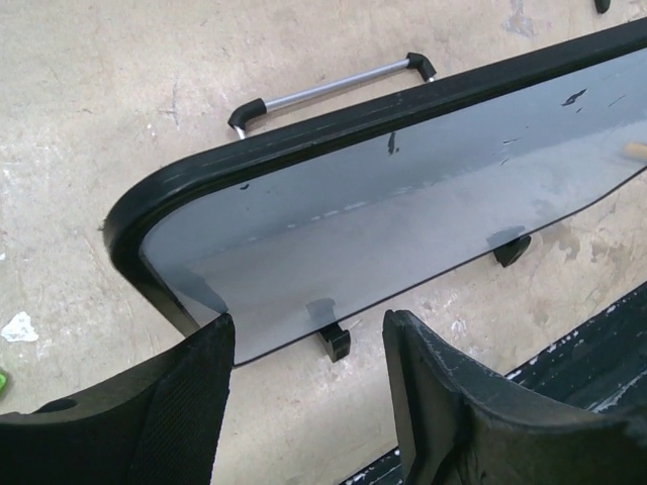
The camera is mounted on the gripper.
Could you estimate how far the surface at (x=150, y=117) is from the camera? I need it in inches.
10.8
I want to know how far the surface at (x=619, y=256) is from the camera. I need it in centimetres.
36.0
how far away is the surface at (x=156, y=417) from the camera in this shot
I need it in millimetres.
79
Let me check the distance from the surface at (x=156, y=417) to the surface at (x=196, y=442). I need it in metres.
0.028
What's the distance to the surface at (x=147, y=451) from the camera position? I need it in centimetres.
7.5
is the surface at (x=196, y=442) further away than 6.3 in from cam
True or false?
False
